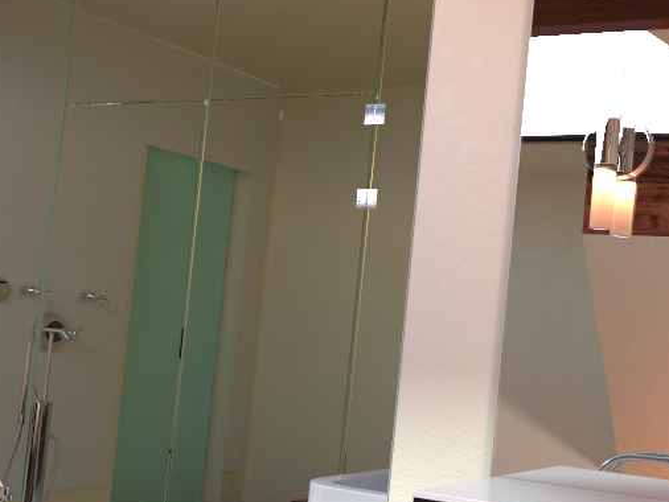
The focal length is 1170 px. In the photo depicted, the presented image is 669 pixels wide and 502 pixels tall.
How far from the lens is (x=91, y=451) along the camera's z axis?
4240 mm

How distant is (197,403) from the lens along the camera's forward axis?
4021 mm

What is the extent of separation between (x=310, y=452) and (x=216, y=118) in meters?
1.22

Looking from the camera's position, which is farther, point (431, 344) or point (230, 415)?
point (230, 415)

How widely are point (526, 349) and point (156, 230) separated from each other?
2154 mm

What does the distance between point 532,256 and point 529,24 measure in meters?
0.49

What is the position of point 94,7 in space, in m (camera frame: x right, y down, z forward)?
(-0.91, -0.92, 4.50)

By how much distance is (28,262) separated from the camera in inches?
177

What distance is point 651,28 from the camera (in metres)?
2.27

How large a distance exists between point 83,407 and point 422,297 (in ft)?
7.15

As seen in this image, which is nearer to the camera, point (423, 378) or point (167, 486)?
point (423, 378)

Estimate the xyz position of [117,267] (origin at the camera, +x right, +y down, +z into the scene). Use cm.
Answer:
(-79, 6, 427)

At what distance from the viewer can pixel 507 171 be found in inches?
94.4

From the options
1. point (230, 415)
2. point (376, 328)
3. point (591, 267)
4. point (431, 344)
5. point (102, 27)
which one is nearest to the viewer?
point (591, 267)

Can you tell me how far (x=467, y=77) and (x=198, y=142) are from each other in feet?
6.03

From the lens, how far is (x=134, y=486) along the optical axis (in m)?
4.13

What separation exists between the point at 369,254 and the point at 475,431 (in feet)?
4.68

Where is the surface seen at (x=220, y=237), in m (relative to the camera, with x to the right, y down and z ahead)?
(-0.39, -0.05, 4.05)

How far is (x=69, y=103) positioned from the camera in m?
4.50

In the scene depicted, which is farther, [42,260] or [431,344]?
[42,260]

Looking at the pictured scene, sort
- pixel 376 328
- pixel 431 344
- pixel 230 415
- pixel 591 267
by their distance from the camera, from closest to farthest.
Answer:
pixel 591 267
pixel 431 344
pixel 376 328
pixel 230 415

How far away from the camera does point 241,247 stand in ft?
13.1

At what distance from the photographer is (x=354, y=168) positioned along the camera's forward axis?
3806 mm
